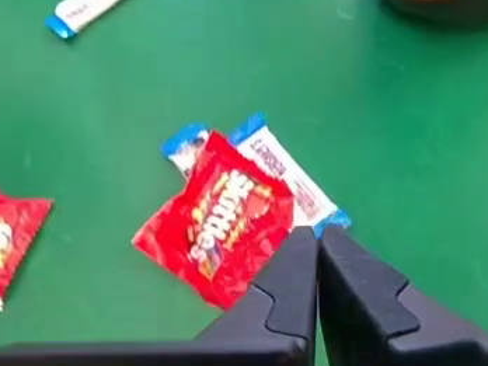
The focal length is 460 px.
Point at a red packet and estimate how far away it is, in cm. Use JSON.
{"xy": [216, 215], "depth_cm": 25.2}
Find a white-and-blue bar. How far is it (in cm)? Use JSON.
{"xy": [290, 177], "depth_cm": 27.2}
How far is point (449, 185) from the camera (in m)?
0.265
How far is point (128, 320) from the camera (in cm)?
25.2
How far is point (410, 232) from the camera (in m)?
0.255
